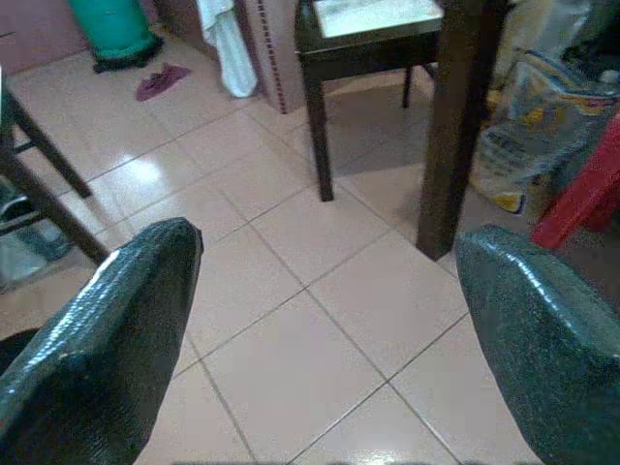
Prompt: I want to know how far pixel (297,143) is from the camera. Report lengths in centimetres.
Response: About 126.2 centimetres.

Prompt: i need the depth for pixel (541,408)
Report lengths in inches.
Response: About 2.7 inches.

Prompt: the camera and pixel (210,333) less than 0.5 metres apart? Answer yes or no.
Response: No.

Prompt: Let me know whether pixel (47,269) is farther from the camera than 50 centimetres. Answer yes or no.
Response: Yes.

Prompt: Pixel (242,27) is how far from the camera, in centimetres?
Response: About 130.3 centimetres.

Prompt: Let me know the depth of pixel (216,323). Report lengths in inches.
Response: About 35.4 inches.

